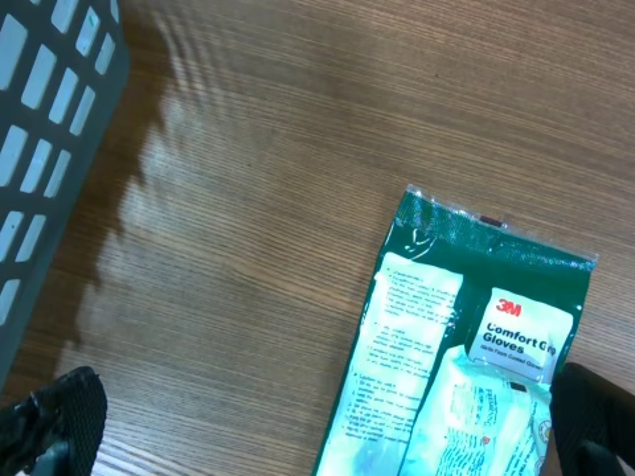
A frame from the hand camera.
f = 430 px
**Question:** How far is the point at x=513, y=148 away from the point at x=426, y=388 (millimeters)? Answer in JSON.
**Answer:** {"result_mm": 169}

**Question:** How far is the point at x=474, y=118 away from the point at x=302, y=273 (millimeters)? Answer in JSON.
**Answer:** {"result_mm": 157}

**Question:** How far is the point at x=527, y=127 away from the point at x=279, y=134 (millimeters)? Answer in JSON.
**Answer:** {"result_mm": 169}

